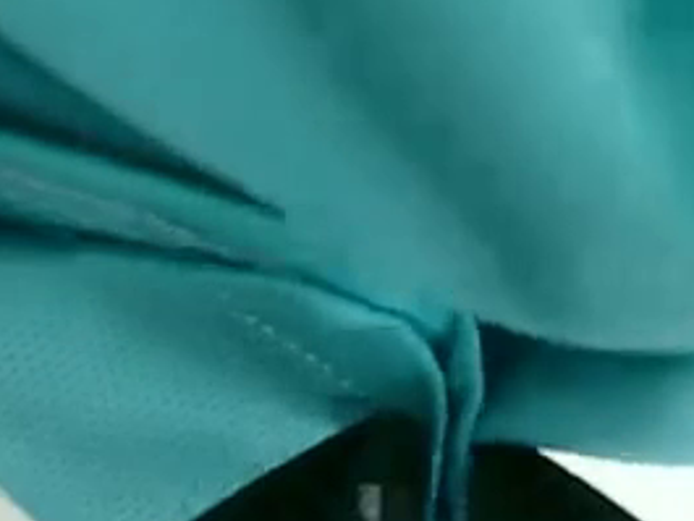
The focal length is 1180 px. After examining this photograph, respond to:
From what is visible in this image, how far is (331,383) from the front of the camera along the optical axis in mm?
132

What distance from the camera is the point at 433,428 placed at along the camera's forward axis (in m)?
0.130

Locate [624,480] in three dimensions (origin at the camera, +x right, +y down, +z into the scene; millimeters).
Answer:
(31, 25, 131)

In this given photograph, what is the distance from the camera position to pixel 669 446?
126 mm

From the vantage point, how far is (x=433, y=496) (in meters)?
0.131

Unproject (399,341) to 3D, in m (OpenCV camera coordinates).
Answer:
(0.006, 0.009, 0.127)

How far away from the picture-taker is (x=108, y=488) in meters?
0.140

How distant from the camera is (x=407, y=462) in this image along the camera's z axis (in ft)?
0.419

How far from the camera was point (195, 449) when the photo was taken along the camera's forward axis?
137 millimetres

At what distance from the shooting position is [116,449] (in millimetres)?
138

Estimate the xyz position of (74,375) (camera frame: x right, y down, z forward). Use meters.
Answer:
(-0.030, 0.013, 0.134)

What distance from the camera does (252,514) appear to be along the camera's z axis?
0.116 metres

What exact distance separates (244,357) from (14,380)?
1.01 inches
